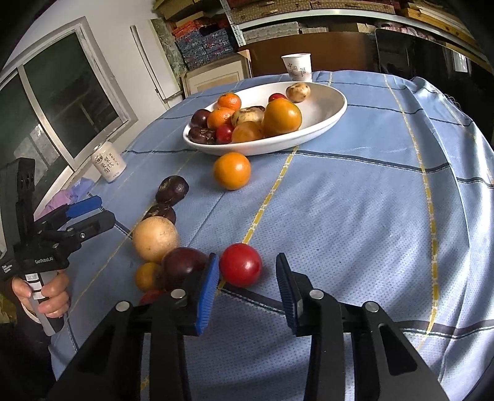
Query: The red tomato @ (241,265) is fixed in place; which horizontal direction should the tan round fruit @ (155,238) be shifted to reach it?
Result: right
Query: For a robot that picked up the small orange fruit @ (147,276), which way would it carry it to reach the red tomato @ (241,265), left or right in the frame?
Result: right
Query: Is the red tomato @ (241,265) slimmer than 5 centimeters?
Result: yes
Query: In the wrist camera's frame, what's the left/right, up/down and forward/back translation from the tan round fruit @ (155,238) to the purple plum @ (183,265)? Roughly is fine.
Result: 4 centimeters right / 1 centimeter down / 3 centimeters back
